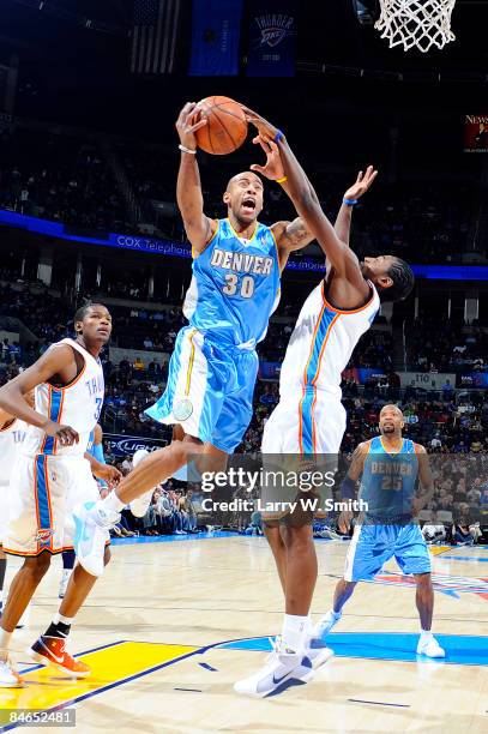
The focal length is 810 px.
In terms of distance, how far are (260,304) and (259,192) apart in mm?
614

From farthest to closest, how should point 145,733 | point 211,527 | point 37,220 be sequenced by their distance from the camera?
point 37,220 > point 211,527 > point 145,733

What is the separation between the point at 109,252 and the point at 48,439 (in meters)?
24.7

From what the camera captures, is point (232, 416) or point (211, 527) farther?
point (211, 527)

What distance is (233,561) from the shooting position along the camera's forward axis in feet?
39.4

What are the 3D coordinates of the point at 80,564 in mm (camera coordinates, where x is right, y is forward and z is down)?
(-850, 4203, 1028)

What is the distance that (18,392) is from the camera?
411 cm

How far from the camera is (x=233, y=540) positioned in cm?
1675

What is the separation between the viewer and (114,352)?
26.4 meters

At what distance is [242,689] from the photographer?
3.85m

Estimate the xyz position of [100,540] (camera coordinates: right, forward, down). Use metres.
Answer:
(-0.72, 4.02, 0.86)

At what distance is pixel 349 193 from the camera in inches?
173

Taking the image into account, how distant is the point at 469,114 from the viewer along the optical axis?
30.3m

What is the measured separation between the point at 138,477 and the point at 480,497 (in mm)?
16166

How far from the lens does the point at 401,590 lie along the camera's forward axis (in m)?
9.19

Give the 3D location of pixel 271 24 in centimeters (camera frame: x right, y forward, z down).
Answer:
(78, 2291, -972)

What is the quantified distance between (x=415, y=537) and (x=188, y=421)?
255cm

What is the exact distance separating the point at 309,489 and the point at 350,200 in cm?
162

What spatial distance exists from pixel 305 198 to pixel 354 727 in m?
2.45

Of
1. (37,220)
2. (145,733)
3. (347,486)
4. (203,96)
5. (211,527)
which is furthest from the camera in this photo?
(203,96)

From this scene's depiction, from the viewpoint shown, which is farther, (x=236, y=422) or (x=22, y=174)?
(x=22, y=174)

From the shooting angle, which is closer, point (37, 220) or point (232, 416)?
point (232, 416)

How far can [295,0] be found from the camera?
75.6 ft
